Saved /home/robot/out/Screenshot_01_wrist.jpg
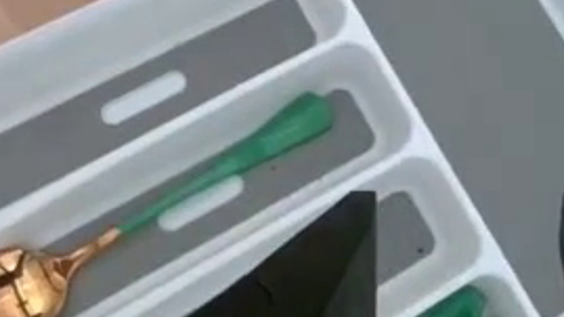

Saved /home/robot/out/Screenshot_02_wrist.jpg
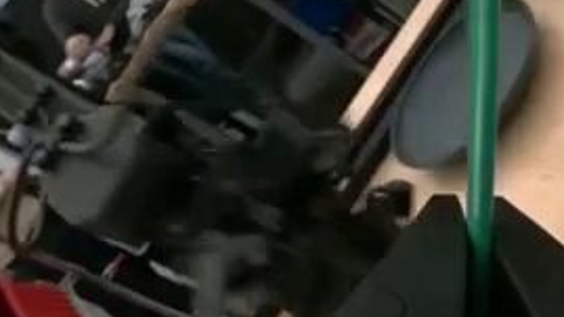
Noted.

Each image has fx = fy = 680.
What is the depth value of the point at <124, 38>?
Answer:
About 2935 millimetres.
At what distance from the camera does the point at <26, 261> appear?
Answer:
About 2100 millimetres.
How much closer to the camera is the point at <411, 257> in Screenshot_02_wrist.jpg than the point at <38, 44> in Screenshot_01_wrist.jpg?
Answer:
223 millimetres.
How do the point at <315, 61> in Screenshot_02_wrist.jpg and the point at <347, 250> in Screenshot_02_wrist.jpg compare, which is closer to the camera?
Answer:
The point at <347, 250> in Screenshot_02_wrist.jpg.
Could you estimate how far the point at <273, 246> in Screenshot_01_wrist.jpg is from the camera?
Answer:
About 316 millimetres.
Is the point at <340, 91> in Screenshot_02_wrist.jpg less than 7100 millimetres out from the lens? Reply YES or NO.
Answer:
YES.
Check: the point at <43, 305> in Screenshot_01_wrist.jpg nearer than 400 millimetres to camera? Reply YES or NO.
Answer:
YES.
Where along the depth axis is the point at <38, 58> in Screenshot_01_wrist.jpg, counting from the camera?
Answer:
About 315 millimetres.
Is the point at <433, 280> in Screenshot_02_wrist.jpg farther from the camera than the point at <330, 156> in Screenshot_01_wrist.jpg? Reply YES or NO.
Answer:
NO.
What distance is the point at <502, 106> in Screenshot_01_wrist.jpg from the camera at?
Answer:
About 338 millimetres.
